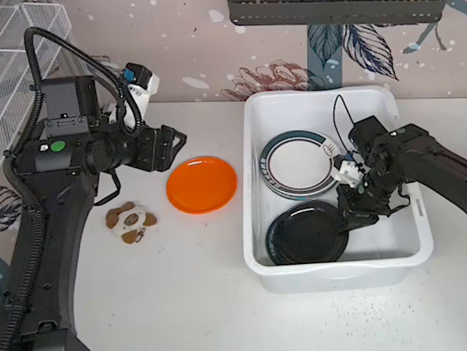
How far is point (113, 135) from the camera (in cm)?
66.9
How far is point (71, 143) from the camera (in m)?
0.55
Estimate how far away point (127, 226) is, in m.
0.98
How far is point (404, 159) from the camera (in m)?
0.74
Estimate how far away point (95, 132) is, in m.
0.65
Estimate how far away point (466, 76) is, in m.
1.23
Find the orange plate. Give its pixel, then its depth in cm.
(204, 186), 105.7 cm
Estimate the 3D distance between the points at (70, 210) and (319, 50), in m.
0.77
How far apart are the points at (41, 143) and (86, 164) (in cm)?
5.7
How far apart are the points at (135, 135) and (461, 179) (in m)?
0.45
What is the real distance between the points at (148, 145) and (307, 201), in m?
0.39
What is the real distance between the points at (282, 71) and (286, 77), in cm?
1.9
